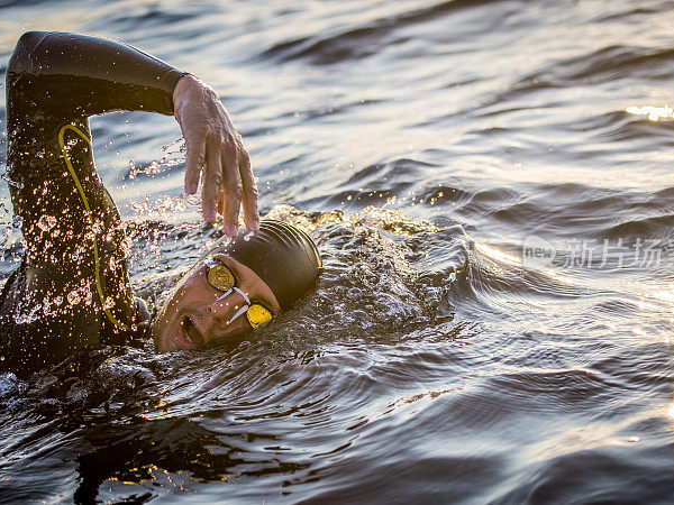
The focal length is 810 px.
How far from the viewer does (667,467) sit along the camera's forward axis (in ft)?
9.21

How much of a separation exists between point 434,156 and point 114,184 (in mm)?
2988

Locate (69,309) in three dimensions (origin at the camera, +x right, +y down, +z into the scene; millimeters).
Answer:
(-1372, 290, 4109)

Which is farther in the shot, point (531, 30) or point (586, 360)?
point (531, 30)

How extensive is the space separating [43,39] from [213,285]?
1513mm

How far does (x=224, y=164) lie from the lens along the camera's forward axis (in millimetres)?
3299

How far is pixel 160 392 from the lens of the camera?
3.90 metres

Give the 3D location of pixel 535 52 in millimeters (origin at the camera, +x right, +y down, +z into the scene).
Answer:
(2464, -2493, 10085)

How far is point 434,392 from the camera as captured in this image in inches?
142

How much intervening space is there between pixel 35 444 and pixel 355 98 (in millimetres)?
6769

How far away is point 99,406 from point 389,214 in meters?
3.13

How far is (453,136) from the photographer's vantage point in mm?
8010

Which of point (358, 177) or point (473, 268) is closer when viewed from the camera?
point (473, 268)

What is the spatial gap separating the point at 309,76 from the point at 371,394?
724cm

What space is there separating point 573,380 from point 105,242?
2.41 m

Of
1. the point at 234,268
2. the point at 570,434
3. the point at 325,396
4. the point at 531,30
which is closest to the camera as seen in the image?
the point at 570,434

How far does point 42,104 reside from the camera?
3.81 m

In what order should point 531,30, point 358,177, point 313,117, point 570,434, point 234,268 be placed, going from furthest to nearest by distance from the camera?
point 531,30 → point 313,117 → point 358,177 → point 234,268 → point 570,434

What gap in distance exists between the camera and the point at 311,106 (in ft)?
30.3

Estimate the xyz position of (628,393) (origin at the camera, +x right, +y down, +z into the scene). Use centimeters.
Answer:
(122, 59, 342)

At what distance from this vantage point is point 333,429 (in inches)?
132

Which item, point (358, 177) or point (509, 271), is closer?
point (509, 271)

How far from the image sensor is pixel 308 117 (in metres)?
8.94
